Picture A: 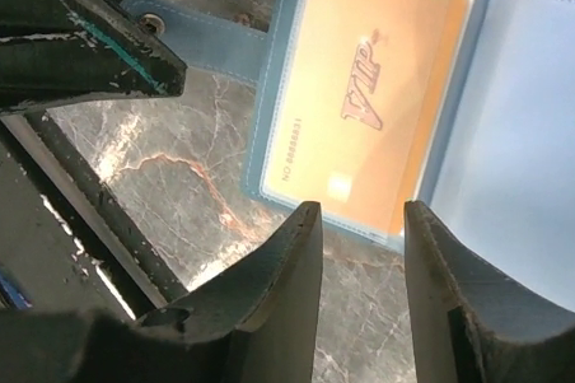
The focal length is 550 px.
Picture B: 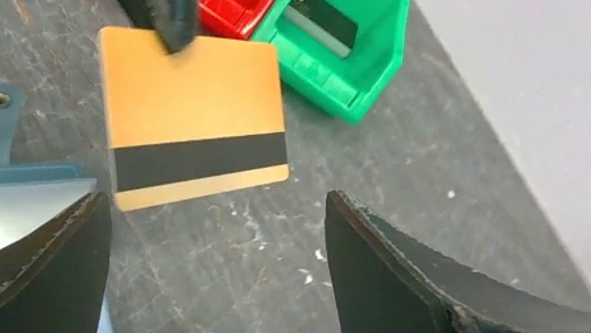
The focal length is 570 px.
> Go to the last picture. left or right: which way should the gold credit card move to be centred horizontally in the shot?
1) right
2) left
1)
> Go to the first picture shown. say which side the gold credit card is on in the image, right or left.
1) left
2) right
2)
